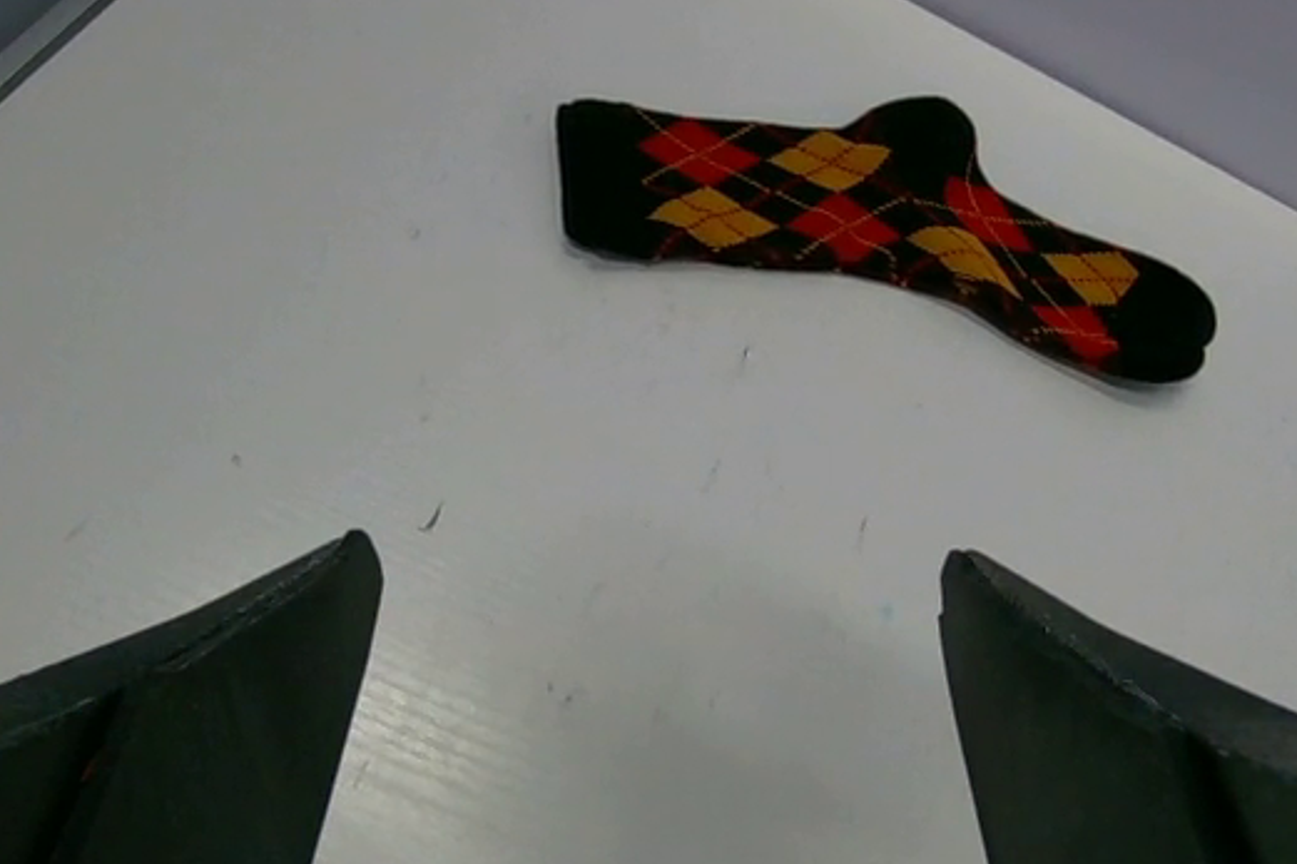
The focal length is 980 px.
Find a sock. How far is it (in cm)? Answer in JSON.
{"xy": [884, 197], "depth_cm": 45.1}
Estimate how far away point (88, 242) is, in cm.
35.3
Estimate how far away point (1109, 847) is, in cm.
8.7
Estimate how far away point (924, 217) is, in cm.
45.1
